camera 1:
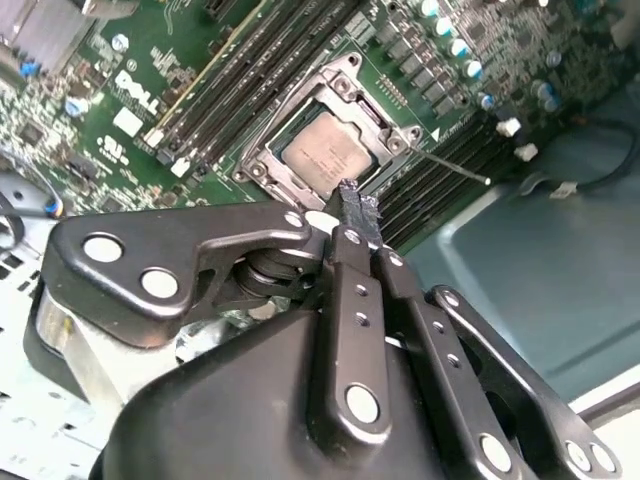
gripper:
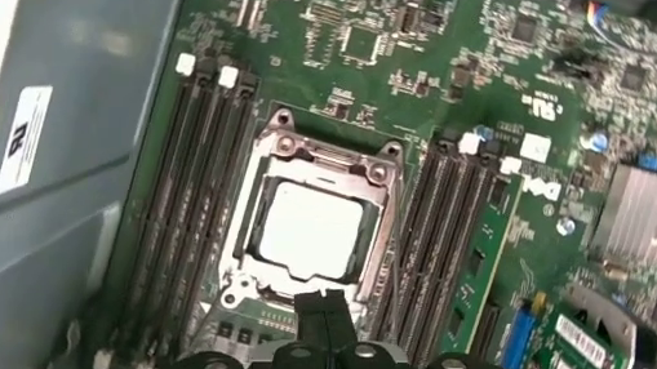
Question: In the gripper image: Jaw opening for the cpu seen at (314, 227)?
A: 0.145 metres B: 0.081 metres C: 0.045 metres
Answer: C: 0.045 metres

